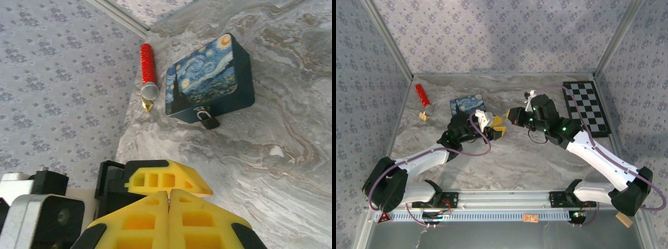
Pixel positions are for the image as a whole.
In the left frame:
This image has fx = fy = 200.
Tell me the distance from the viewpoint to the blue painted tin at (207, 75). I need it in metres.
0.384 m
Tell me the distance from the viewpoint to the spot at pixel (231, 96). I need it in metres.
0.344 m
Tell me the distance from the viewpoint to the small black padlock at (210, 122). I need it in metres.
0.419 m
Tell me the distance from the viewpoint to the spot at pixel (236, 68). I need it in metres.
0.344 m
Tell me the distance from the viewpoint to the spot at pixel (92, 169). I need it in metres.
0.694 m
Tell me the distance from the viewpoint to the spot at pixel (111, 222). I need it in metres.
0.065 m
